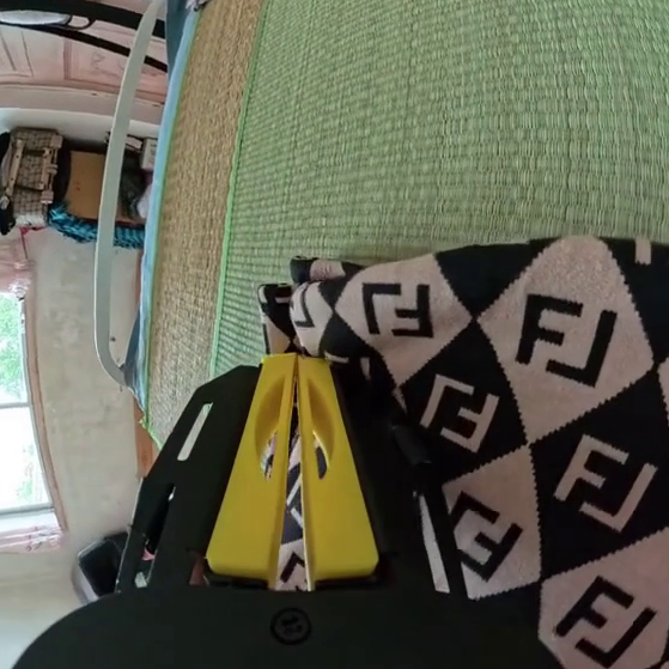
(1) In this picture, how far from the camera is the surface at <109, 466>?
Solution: 260 centimeters
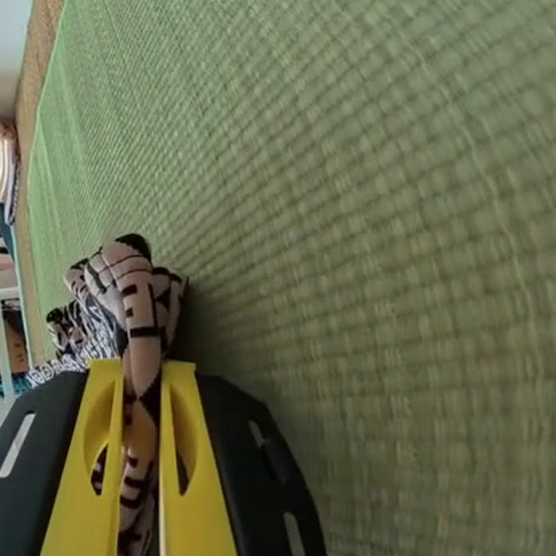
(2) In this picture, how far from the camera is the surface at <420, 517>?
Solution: 11 centimeters
